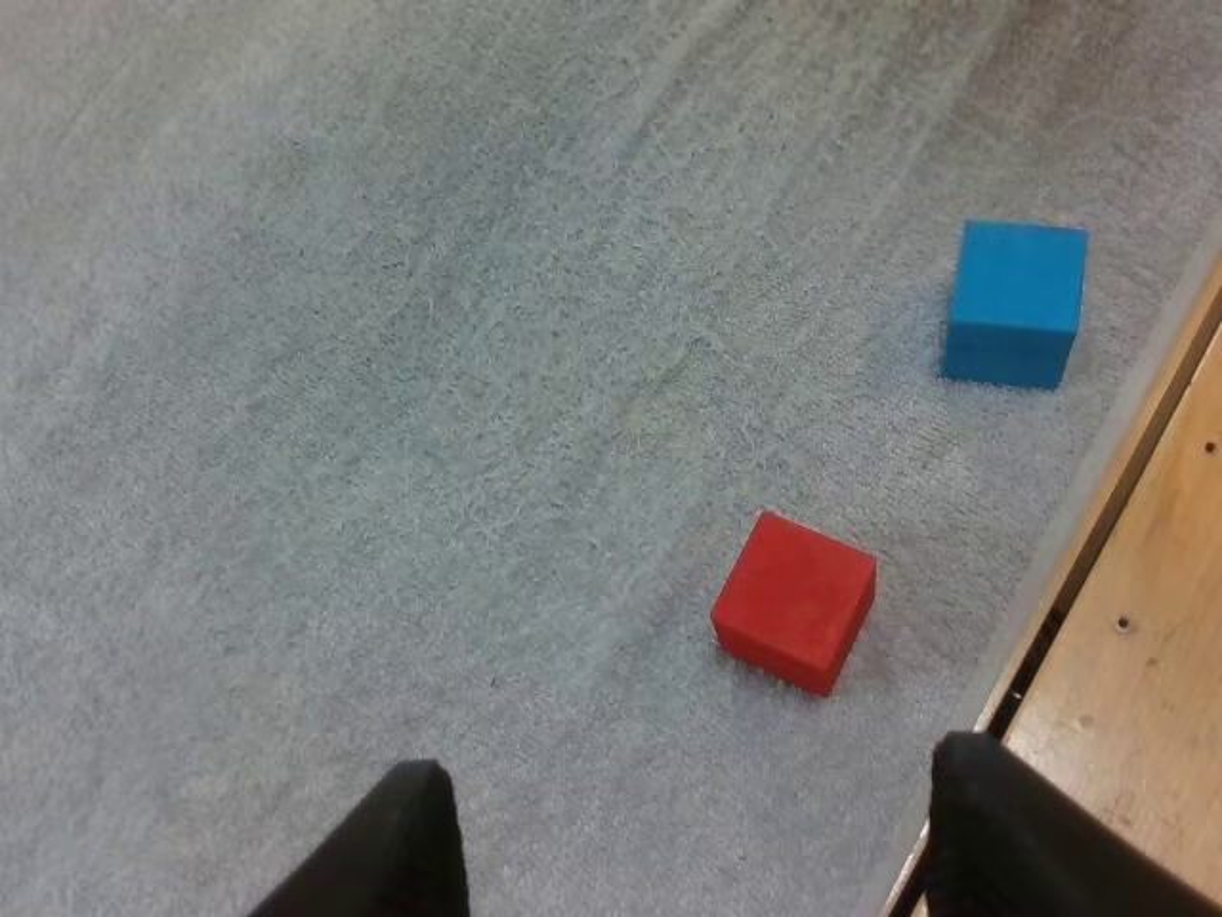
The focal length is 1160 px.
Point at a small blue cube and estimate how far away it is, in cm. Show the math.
Position in the image: (1016, 306)
Edges: (1005, 384), (1026, 224)
Span in pixels = √((1026 - 1005)² + (384 - 224)²) = 161 px
True span ≈ 5.4 cm
Depth = focal length × true span / span in pixels = 1160 × 5.4 / 161 = 38.9 cm
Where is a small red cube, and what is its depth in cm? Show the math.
Position in the image: (795, 597)
Edges: (763, 667), (824, 536)
Span in pixels = √((824 - 763)² + (667 - 536)²) = 145 px
True span ≈ 4.6 cm
Depth = focal length × true span / span in pixels = 1160 × 4.6 / 145 = 36.8 cm
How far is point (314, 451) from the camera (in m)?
0.447
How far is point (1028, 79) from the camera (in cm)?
45.4
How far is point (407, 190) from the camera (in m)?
0.486
